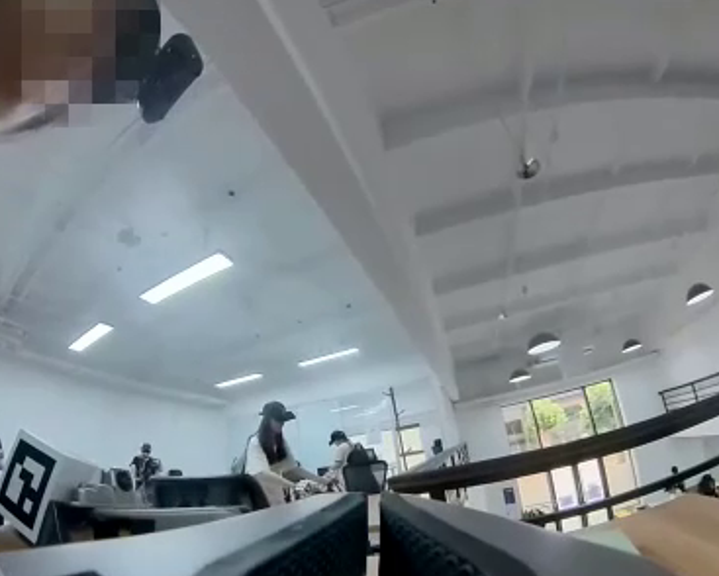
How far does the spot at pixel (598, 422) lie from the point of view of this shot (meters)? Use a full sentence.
The estimated depth of the spot at pixel (598, 422) from the camera is 5.77 m.

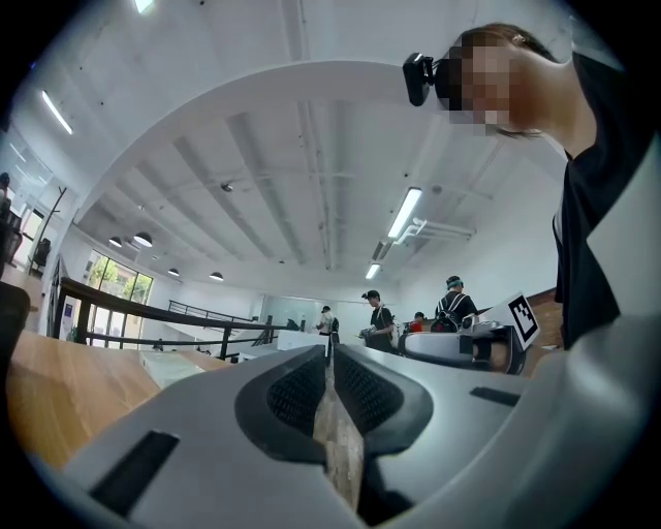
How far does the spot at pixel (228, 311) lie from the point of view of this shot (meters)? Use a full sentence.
The estimated depth of the spot at pixel (228, 311) from the camera is 6.04 m.

